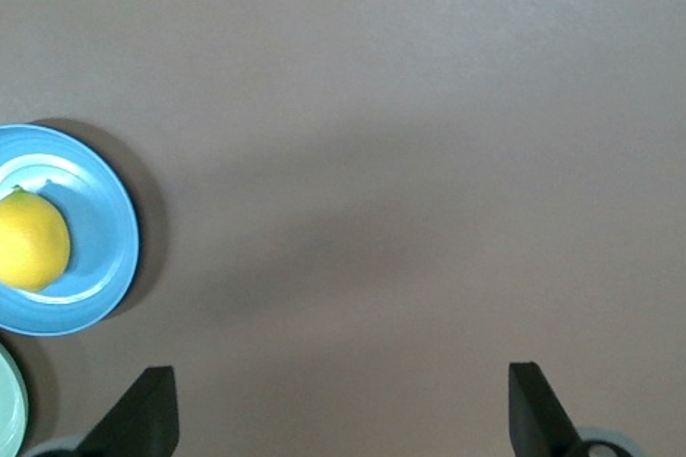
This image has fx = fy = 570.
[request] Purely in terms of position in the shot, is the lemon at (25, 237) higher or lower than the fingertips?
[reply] In the shot, the lemon at (25, 237) appears higher than the fingertips.
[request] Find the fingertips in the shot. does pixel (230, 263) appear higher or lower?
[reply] In the shot, pixel (230, 263) appears higher than the fingertips.
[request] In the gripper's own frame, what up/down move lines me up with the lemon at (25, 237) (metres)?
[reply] The gripper should go 0.035 m down.
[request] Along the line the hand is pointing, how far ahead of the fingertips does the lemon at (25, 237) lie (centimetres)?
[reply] 30.5 cm or so.
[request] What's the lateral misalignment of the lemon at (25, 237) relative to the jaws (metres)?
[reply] 0.284 m left, roughly.
